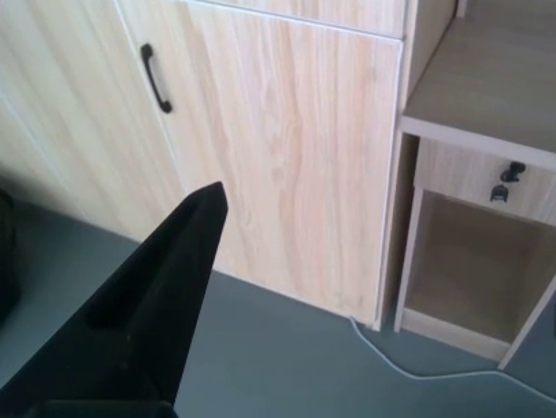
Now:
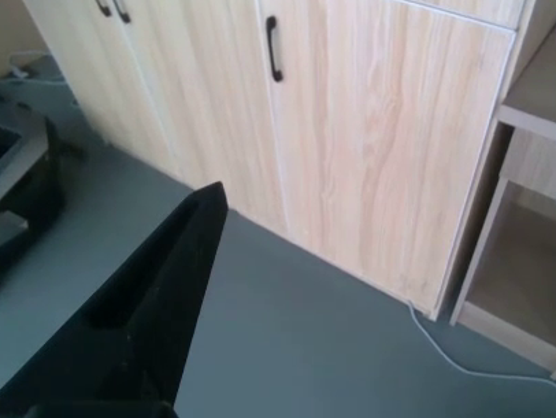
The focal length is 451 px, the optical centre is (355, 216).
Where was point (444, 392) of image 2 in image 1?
[396, 403]
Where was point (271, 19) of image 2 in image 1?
[146, 48]
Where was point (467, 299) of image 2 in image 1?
[406, 306]
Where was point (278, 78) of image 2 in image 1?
[167, 109]
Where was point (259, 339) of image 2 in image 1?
[197, 382]
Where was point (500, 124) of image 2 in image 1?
[405, 135]
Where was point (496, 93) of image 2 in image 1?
[395, 105]
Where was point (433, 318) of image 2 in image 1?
[376, 329]
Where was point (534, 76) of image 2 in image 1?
[433, 80]
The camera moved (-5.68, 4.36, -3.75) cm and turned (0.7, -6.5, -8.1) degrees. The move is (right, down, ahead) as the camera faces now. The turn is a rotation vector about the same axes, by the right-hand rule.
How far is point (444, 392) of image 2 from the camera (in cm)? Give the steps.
Same point in image 1: (396, 403)
Lens distortion: small
Without the rotation = (396, 403) rotated by (-0.7, 6.5, 8.1) degrees = (421, 420)
Disparity in y = 420 - 392 = 28 px
Pixels from centre = 420 - 216 = 204 px
Depth = (focal length · move down - pixels from centre · move ahead) / disparity = (451 · 4.36 - 204 · (-3.75)) / 28 = (1966.36 - (-765)) / 28 = 2731.36 / 28 = 97.5 cm
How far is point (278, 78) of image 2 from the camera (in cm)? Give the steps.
Same point in image 1: (167, 109)
Lens distortion: small
Without the rotation = (167, 109) rotated by (-0.7, 6.5, 8.1) degrees = (240, 98)
Disparity in x = 240 - 278 = -38 px
Pixels from centre = 240 - 355 = -115 px
Depth = (focal length · move right - pixels from centre · move ahead) / disparity = (451 · (-5.68) - (-115) · (-3.75)) / (-38) = (-2561.68 - 431.25) / (-38) = -2992.93 / (-38) = 78.8 cm
